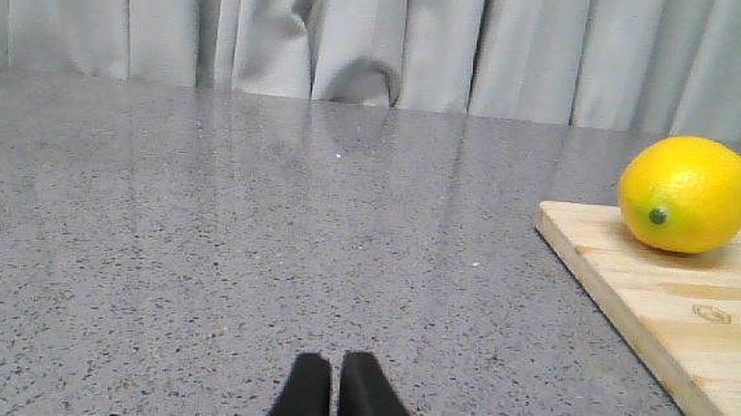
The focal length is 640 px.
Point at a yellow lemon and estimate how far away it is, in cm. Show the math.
Location: (684, 193)
Opposite edges: (684, 136), (684, 253)
Span in the image = 253 − 136 = 117 px
Physical span ≈ 6.5 cm
Distance from the camera = focal length × physical span ÷ span in the image = 640 × 6.5 ÷ 117 = 35.6 cm
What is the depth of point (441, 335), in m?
0.29
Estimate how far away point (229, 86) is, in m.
0.71
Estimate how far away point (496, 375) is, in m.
0.27
